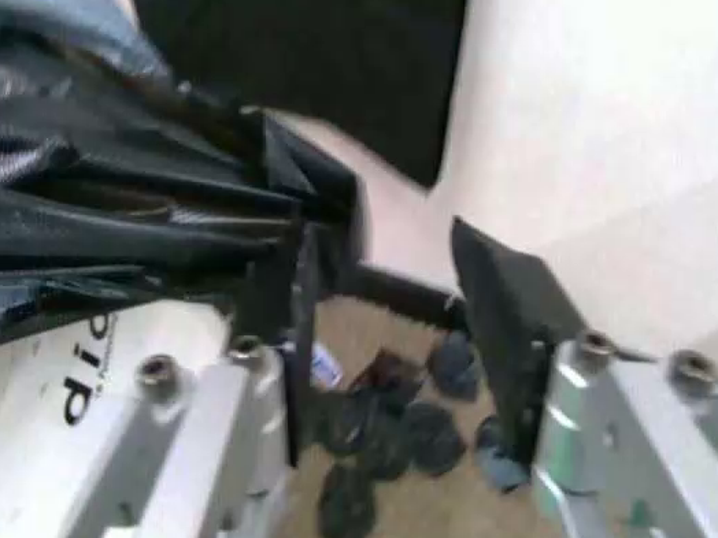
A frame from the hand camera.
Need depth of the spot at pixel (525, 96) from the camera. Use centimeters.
about 35.8 centimeters
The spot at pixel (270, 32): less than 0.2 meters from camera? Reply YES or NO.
NO
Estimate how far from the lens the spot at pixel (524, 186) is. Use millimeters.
about 402 millimeters
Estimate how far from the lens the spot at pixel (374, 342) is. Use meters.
about 0.587 meters
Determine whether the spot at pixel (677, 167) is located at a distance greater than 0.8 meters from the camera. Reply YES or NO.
NO
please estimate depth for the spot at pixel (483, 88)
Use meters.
about 0.366 meters
